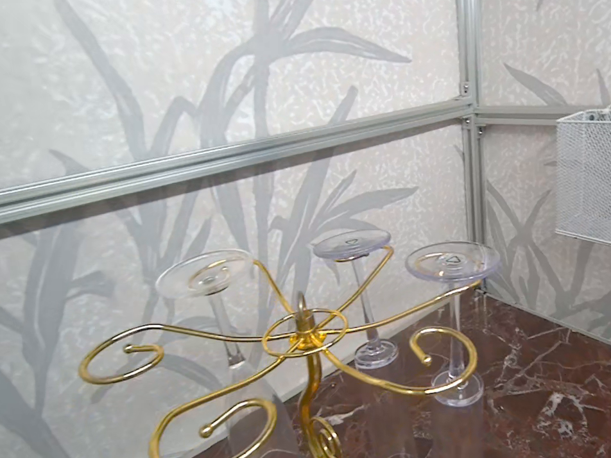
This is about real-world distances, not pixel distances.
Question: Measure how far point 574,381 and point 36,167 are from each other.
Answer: It's about 30.4 inches.

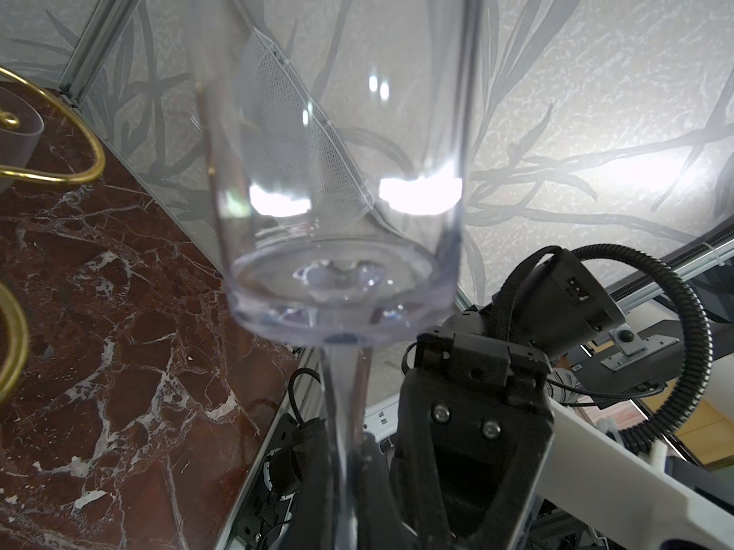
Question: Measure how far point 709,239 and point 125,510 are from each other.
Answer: It's about 38.6 inches.

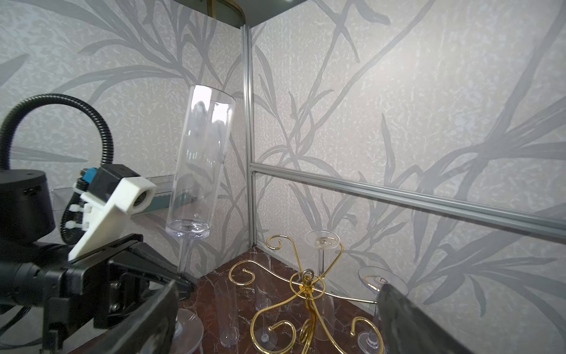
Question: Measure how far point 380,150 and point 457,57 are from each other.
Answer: It's about 9.8 inches.

